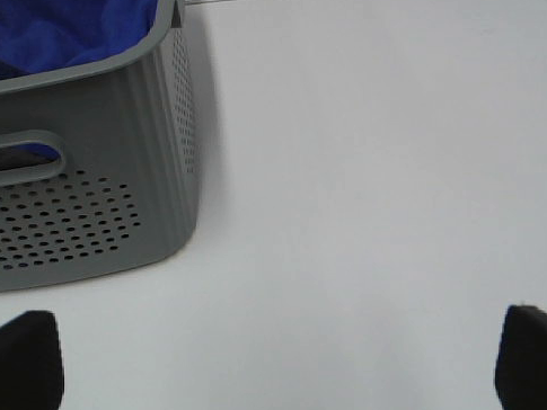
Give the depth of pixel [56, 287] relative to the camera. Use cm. 42.5
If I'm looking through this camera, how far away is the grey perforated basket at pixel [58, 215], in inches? 14.3
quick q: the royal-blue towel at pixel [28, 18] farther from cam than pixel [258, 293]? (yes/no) yes
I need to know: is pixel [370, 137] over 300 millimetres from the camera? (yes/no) yes
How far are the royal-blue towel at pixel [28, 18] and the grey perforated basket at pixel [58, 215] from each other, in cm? 27.9
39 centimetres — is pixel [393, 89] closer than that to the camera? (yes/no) no
